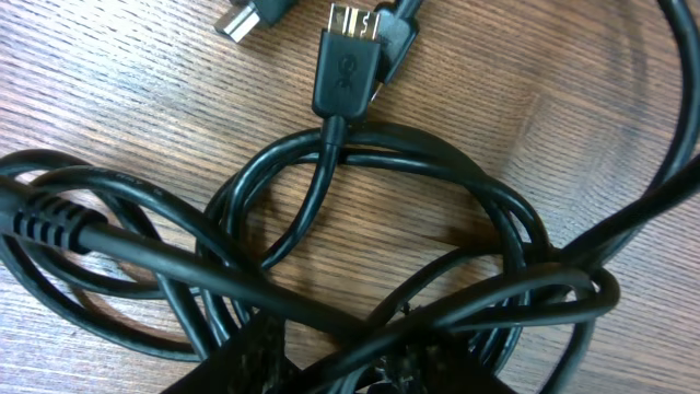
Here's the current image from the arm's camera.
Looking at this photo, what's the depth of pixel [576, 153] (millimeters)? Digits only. 138
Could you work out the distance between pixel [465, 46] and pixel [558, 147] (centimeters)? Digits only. 5.4
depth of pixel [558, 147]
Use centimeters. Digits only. 13.7
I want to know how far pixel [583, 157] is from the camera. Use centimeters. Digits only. 13.9
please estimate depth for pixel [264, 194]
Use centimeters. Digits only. 12.4
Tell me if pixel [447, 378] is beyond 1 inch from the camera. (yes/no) Yes
